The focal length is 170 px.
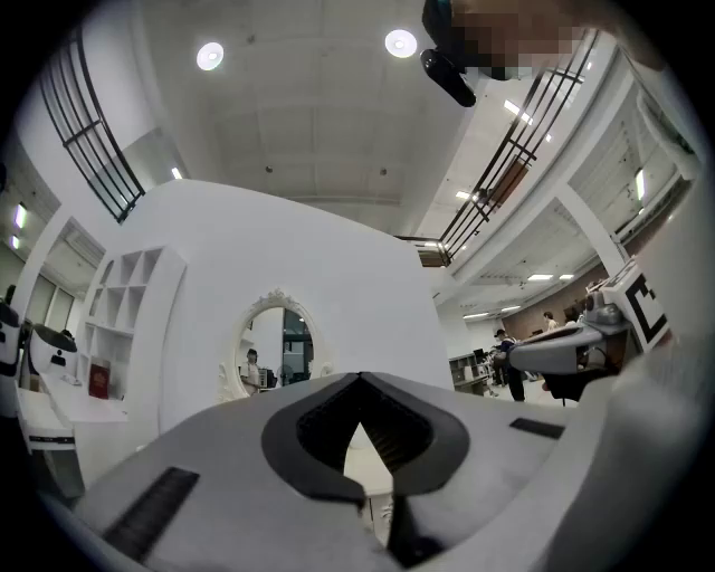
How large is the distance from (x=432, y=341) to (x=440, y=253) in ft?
10.98

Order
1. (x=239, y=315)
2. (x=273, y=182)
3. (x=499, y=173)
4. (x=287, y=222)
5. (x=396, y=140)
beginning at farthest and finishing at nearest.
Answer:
(x=273, y=182)
(x=396, y=140)
(x=499, y=173)
(x=287, y=222)
(x=239, y=315)

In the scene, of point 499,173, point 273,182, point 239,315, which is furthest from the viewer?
point 273,182

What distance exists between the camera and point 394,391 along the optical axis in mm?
79

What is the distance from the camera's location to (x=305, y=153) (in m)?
3.40

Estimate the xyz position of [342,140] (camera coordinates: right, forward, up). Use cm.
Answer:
(-38.7, 319.0, 342.1)

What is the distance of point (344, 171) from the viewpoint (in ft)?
13.00

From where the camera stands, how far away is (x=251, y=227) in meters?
1.22

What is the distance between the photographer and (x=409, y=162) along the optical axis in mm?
3710

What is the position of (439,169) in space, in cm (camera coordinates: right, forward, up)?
(216.2, 373.8, 316.2)

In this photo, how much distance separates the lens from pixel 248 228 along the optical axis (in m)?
1.21

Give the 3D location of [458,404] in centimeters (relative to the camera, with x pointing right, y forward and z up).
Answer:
(4.5, 6.0, -5.3)

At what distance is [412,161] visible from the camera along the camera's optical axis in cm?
367.4

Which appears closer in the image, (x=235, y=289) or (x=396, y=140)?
(x=235, y=289)

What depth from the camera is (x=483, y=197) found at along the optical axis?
2499 millimetres

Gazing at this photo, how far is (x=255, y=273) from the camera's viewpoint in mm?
1032

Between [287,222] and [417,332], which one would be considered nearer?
[417,332]

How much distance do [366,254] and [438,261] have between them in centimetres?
305.6

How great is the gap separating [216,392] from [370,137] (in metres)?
4.88

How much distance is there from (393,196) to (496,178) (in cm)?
298.9

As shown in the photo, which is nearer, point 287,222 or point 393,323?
point 393,323

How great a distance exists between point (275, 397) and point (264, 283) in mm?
1102

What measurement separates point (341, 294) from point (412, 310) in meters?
0.48
